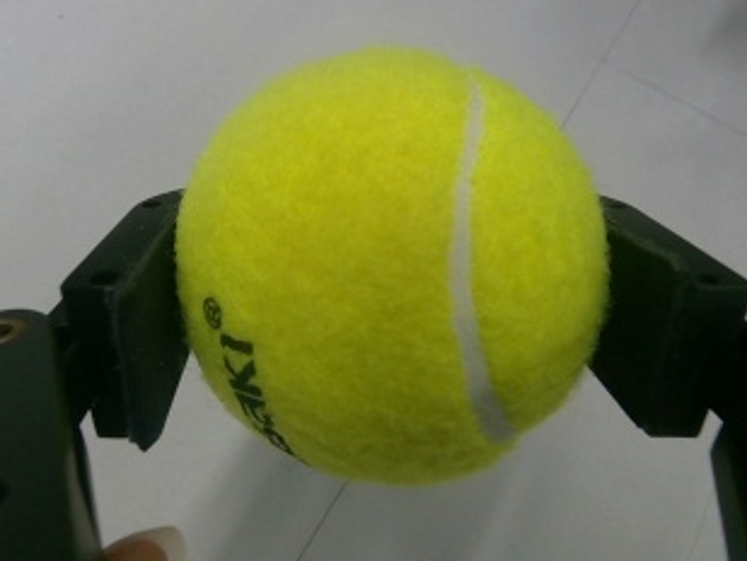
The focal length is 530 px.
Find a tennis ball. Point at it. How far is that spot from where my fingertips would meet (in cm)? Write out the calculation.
Where the fingertips would meet: at (366, 248), depth ≈ 10.8 cm
Tennis ball: at (390, 240), depth ≈ 5.1 cm
Forward = object depth - fingertip depth = 5.1 - 10.8 = -5.7 cm
Right of the fingertips ≈ 0.0 cm
Down from the fingertips ≈ 0.2 cm
Distance = √(forward² + right² + down²) = √((-5.7)² + 0.0² + 0.2²) = 5.7 cm
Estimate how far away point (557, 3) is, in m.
0.220
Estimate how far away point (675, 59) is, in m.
0.213
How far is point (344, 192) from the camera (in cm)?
5.1
